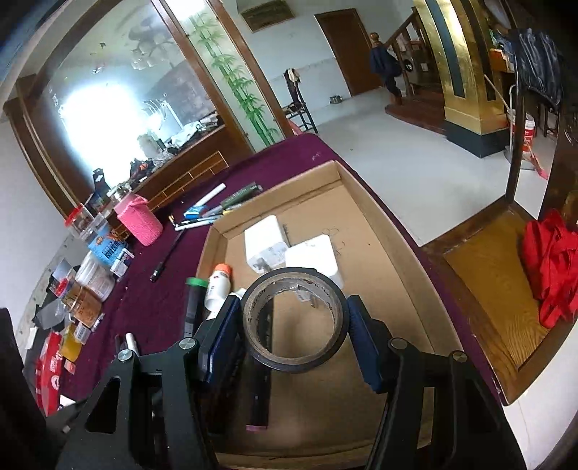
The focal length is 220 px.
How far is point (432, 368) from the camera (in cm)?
6.4
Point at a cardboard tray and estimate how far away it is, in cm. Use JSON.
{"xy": [324, 413], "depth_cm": 12.2}
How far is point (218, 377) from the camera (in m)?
0.072
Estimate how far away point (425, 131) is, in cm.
180.2
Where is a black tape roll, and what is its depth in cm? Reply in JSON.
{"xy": [277, 281], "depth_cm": 12.4}
